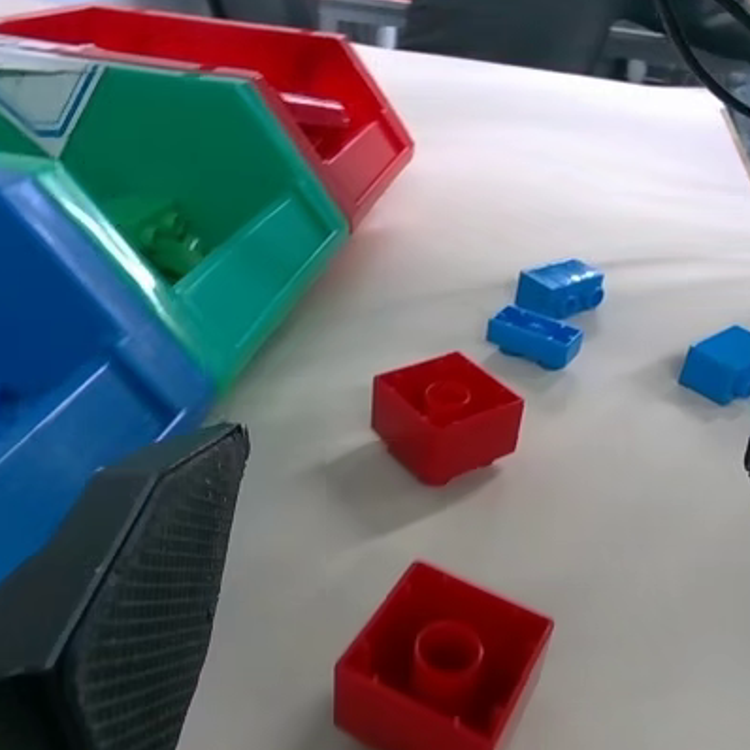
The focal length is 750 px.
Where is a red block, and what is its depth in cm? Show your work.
Pixel: (436, 679)
Edges: (359, 636), (518, 712)
Span in pixels = √((518 - 359)² + (712 - 636)²) = 176 px
Physical span ≈ 3.3 cm
Distance from the camera = focal length · physical span / span in pixels = 750 · 3.3 / 176 = 14.1 cm
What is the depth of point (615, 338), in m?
0.299
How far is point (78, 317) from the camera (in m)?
0.166
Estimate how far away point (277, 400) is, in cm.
24.3
